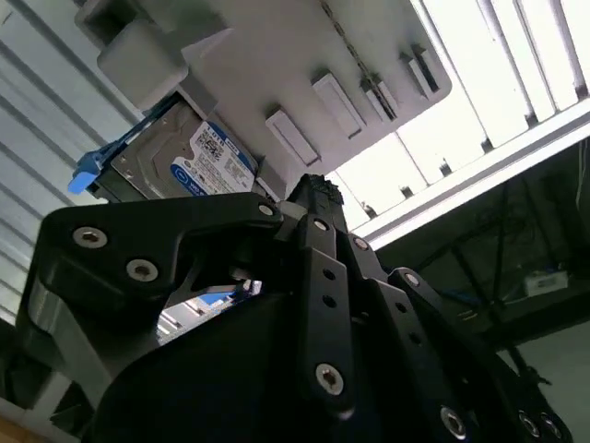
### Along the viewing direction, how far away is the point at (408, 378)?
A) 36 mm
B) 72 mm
B)

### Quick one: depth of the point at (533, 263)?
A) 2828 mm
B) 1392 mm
B)

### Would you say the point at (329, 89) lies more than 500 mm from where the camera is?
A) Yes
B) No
B)

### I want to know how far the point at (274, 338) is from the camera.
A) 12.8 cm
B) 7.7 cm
B)

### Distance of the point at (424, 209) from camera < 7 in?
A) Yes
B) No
B)

